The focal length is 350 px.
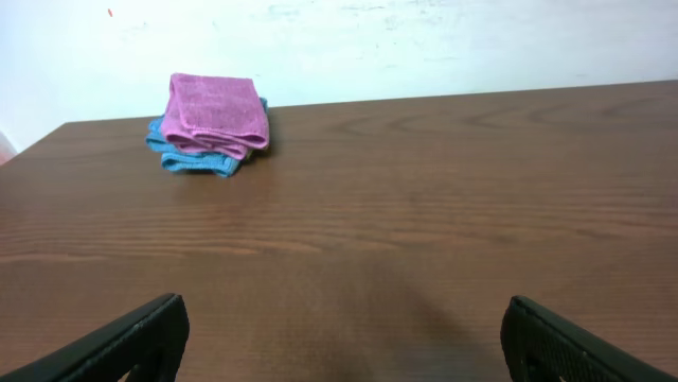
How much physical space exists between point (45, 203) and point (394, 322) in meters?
0.467

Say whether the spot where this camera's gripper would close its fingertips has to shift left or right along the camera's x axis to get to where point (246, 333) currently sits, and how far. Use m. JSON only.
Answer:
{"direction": "left", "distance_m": 0.073}

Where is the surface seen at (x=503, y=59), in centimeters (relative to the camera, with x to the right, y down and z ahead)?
(27.7, -22.4, 58.2)

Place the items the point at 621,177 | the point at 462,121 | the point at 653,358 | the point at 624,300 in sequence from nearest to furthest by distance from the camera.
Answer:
1. the point at 653,358
2. the point at 624,300
3. the point at 621,177
4. the point at 462,121

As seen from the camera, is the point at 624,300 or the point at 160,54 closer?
the point at 624,300

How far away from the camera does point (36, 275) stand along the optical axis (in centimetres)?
33.8

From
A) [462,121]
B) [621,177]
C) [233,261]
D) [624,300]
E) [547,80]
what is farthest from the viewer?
[547,80]

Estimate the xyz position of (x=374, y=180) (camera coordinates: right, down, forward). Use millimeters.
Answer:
(40, -13, 415)

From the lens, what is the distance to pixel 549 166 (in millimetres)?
410

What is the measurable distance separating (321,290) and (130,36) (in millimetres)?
577

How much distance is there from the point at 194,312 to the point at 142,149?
35.8 cm

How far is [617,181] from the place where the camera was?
375mm

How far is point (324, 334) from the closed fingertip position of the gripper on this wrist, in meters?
0.182

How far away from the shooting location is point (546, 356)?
0.248ft

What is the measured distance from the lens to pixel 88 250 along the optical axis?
0.360 m

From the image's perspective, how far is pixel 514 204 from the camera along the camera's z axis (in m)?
0.360

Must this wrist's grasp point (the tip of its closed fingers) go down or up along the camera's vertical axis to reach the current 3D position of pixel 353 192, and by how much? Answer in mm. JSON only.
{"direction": "up", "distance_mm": 33}

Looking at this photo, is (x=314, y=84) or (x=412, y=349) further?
(x=314, y=84)

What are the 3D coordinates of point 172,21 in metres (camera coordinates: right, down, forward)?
(-0.285, -0.286, 0.575)

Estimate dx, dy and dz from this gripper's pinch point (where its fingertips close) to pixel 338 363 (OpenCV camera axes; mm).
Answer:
(-1, 88, 147)

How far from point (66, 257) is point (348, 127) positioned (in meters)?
0.385

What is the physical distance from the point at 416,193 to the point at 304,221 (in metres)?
0.129

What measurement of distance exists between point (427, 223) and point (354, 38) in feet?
1.225

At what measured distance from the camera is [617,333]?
242 mm

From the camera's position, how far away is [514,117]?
0.514m

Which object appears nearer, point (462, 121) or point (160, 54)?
point (462, 121)

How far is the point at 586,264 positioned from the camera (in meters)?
0.291
